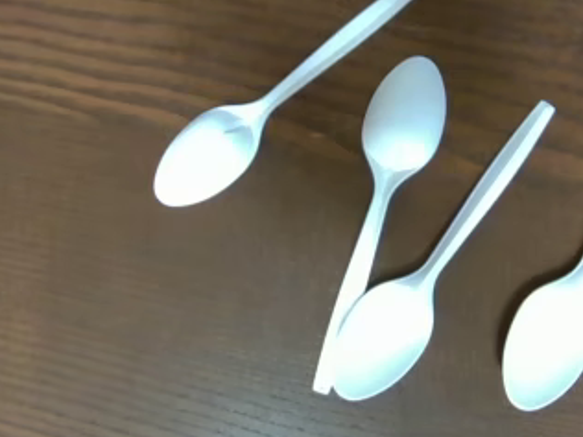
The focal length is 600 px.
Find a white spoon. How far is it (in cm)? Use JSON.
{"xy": [384, 332], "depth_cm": 27.8}
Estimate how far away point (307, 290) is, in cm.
29.2
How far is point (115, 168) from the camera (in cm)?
30.4
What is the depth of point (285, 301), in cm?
29.3
